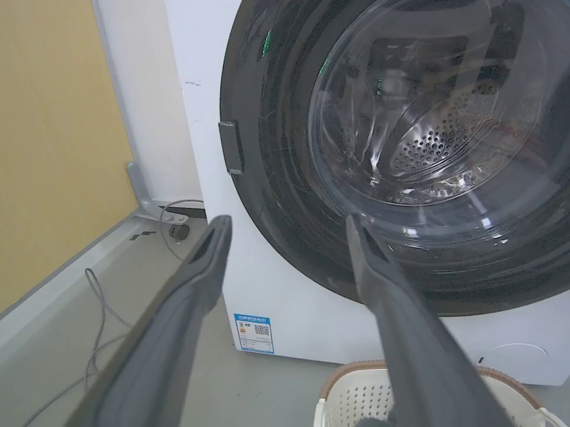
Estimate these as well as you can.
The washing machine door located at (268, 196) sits 0.359 metres from the camera.
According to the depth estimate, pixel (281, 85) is 0.306 metres from the camera.
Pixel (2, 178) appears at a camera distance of 0.647 metres.
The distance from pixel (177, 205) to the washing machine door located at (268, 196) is 0.851 metres.
